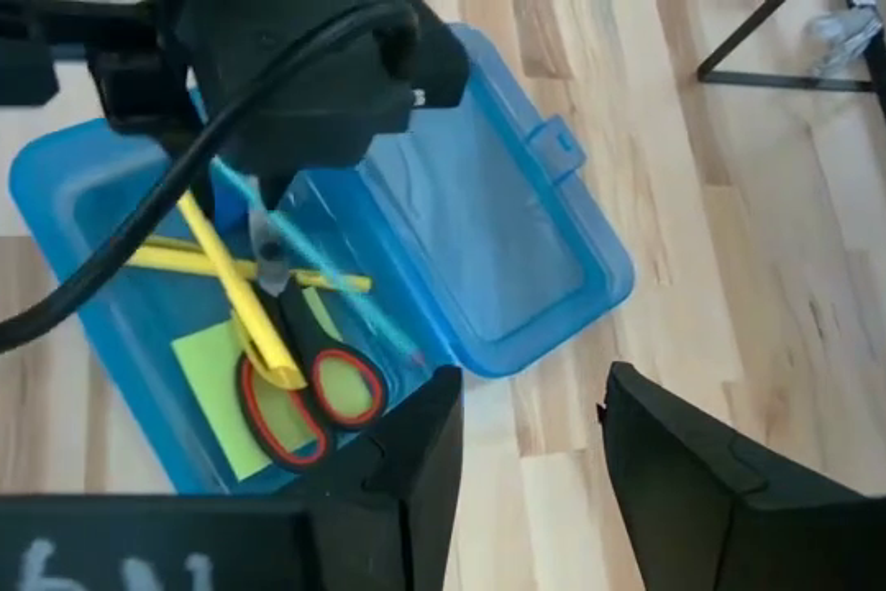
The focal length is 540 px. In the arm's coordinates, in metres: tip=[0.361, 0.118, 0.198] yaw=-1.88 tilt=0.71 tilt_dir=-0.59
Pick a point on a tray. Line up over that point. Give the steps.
Tray: pixel (130, 365)
Spot straight below the gripper: (414, 443)
Gap right in the image ≈ -0.144 m
Gap up in the image ≈ 0.034 m
Image right, in the arm's axes = (cos(yaw), sin(yaw)) = (cos(-1.88), sin(-1.88)) = (-0.304, -0.953)
Image up, in the arm's axes = (-sin(yaw), cos(yaw)) = (0.953, -0.304)
Move = gap right × image right + gap up × image up = -0.144 × (-0.304, -0.953) + 0.034 × (0.953, -0.304) = (0.076, 0.127) m
Goal = tip + move = (0.361, 0.118) + (0.076, 0.127) = (0.437, 0.245) m
Distance to move = √(0.076² + 0.127²) = 0.148 m
Lined up before moving (within 0.02 m)? 0.148 ≥ 0.02, so no
